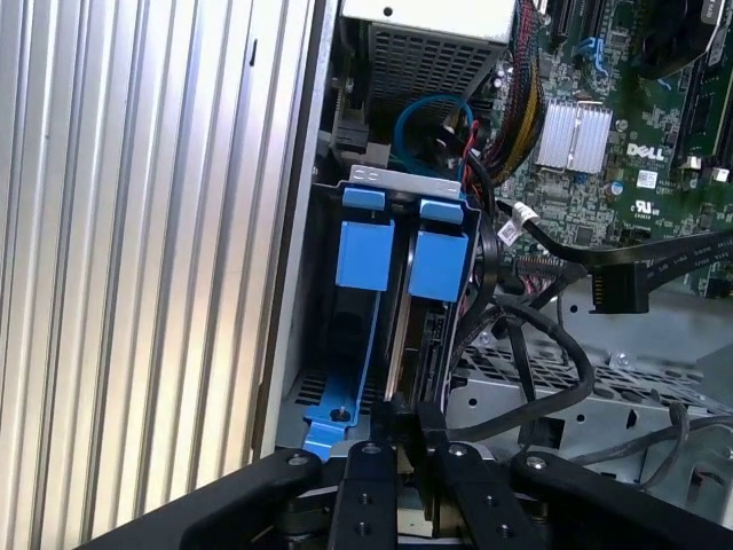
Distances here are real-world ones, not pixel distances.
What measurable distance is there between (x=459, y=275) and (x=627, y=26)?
0.245 m

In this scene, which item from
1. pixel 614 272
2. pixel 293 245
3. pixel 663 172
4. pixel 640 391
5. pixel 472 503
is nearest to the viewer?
pixel 472 503

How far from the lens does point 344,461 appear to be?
0.117m

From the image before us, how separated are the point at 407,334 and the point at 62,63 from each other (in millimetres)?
319

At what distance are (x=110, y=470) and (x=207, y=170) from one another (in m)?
0.244

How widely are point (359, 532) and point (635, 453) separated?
21.5 cm

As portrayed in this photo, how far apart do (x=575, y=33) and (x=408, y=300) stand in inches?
9.37

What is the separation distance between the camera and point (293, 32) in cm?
32.2

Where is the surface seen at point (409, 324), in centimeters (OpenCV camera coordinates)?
(1.8, 1.9, 18.9)

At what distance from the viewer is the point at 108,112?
32.1cm

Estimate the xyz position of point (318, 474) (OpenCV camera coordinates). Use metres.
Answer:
(-0.012, 0.047, 0.110)

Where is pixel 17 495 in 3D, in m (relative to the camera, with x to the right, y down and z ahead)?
(-0.272, 0.168, 0.349)

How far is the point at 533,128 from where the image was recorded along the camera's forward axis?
0.237 m

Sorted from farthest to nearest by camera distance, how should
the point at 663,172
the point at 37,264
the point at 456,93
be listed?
the point at 37,264
the point at 663,172
the point at 456,93

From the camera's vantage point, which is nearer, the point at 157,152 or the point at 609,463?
the point at 609,463

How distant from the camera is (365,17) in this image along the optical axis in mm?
162

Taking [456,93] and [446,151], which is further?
[446,151]

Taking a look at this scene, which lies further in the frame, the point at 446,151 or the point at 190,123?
the point at 190,123

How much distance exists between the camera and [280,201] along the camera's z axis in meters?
0.332

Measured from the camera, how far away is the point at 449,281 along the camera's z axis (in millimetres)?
181

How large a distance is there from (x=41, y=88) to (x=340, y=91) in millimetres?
263

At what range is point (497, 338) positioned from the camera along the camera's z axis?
0.983 feet

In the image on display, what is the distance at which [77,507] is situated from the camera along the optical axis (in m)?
0.351
